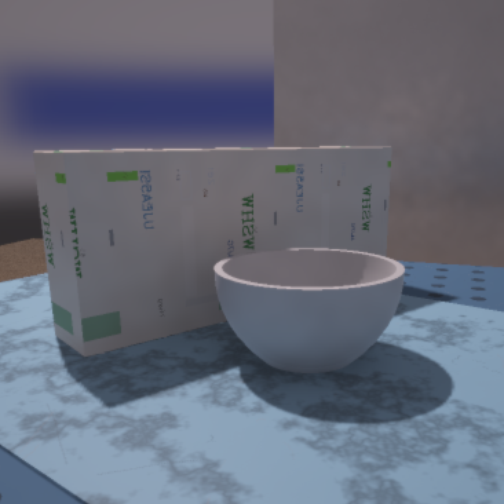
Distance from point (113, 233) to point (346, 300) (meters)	0.126 m
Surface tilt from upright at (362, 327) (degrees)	19°
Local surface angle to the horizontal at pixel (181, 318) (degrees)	90°
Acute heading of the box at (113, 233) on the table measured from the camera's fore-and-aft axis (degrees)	52°
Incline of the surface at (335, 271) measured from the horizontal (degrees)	80°
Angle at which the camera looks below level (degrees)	11°
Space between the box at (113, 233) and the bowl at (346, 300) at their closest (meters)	0.025 m
